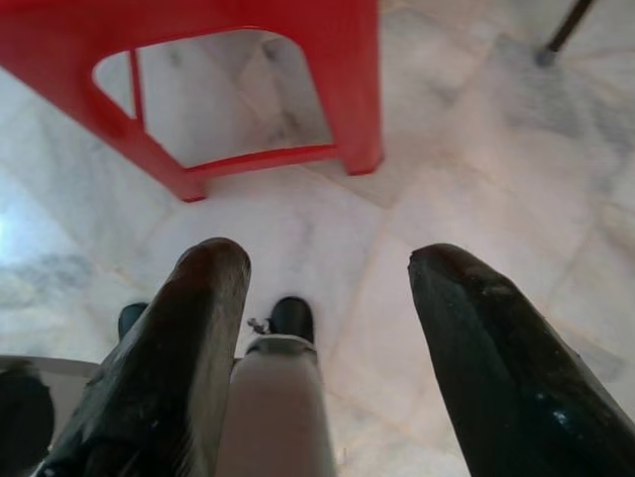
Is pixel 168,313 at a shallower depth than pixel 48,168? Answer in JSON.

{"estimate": true}

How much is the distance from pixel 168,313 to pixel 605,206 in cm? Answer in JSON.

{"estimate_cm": 74.1}

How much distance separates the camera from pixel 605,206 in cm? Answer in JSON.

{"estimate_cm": 63.3}

